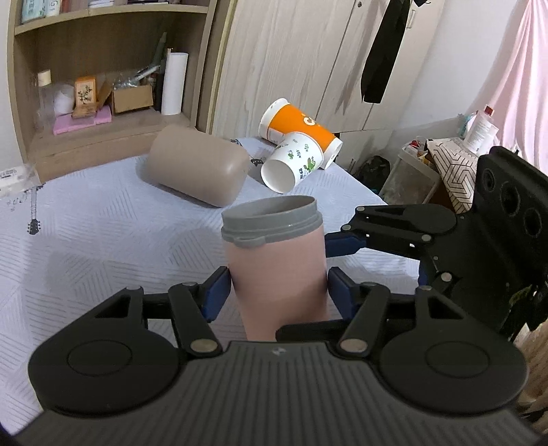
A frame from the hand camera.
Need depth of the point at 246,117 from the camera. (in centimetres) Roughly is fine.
It's about 67 cm away.
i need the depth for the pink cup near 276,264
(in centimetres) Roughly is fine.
I'd estimate 12 cm.
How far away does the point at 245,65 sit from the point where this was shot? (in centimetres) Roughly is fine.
Roughly 55 cm from the viewpoint.
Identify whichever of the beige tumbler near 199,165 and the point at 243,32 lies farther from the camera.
The point at 243,32 lies farther out.
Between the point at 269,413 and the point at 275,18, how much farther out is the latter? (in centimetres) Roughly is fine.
About 45 cm further away.
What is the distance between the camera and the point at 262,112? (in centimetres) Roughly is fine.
68 cm or so.
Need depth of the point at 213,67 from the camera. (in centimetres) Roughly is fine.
Approximately 53 cm.
